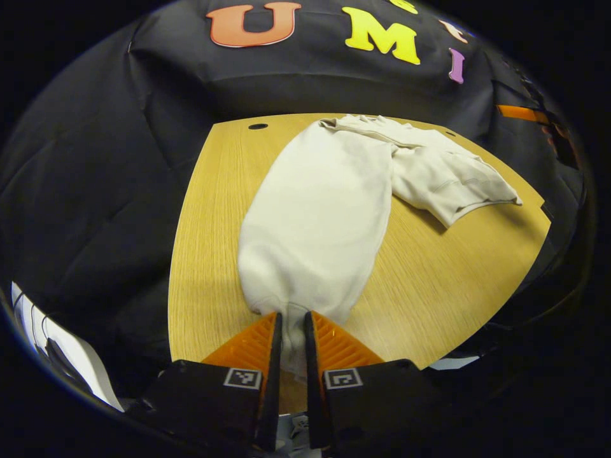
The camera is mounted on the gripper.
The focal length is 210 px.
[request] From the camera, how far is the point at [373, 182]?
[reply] 9.8 inches.
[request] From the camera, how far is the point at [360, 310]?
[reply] 5.7 inches.
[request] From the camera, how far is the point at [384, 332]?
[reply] 5.1 inches.
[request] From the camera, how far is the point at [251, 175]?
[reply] 10.9 inches.
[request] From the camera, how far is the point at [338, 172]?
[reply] 10.5 inches.
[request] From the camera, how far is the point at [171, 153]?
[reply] 20.9 inches.
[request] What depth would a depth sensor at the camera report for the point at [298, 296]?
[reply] 5.8 inches.
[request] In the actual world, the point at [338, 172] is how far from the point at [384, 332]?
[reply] 8.9 inches.
